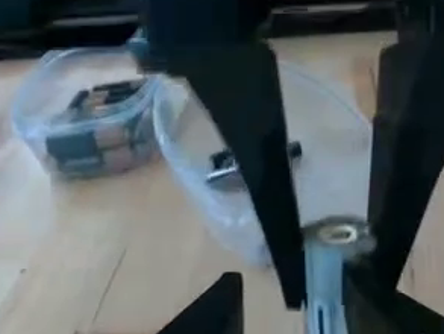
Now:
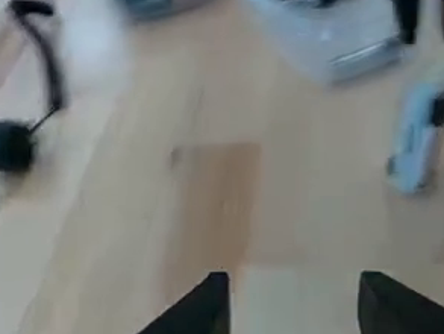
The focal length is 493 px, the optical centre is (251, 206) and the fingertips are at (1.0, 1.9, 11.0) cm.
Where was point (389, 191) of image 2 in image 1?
out of view
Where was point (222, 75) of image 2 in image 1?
[144, 245]
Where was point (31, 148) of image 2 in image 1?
out of view
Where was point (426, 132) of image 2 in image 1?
[341, 323]
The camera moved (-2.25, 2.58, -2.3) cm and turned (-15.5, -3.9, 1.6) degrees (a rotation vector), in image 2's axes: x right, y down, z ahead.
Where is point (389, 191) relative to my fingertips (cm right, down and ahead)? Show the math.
Same point in image 1: out of view, so can't triangulate
Depth by eye ≈ 21.7 cm
Right of the camera = (x − centre x) × depth ÷ focal length = (389 − 251) × 21.7 ÷ 493 = 6.1 cm
Down from the camera = (y − centre y) × depth ÷ focal length = (191 − 206) × 21.7 ÷ 493 = -0.7 cm
Offset = (right, down, depth) − fingertips = (6.1, -0.7, 21.7) − (1.0, 1.9, 11.0) = (5.1, -2.6, 10.7) cm
Would closing now pinch that exact spot? no
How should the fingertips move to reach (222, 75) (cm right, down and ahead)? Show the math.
Same point in image 1: (144, 245)
Lens distortion: small
Corrected for the turn = (144, 245) rotated by (15.5, 3.9, -1.6) degrees = (177, 113)
Shift in x = 177 − 222 = -45 px
Pixels from centre = 177 − 251 = -74 px
Depth = (focal length × move right − pixels from centre × move ahead) ÷ shift = (493 × (-2.25) − (-74) × (-2.3)) ÷ (-45) = (-1109.25 − 170.2) ÷ (-45) = -1279.45 ÷ (-45) = 28.4 cm
Right of the camera = (x − centre x) × depth ÷ focal length = (222 − 251) × 28.4 ÷ 493 = -1.7 cm
Down from the camera = (y − centre y) × depth ÷ focal length = (75 − 206) × 28.4 ÷ 493 = -7.5 cm
Offset = (right, down, depth) − fingertips = (-1.7, -7.5, 28.4) − (1.0, 1.9, 11.0) = (-2.7, -9.4, 17.4) cm
Would closing now pinch that exact spot? no
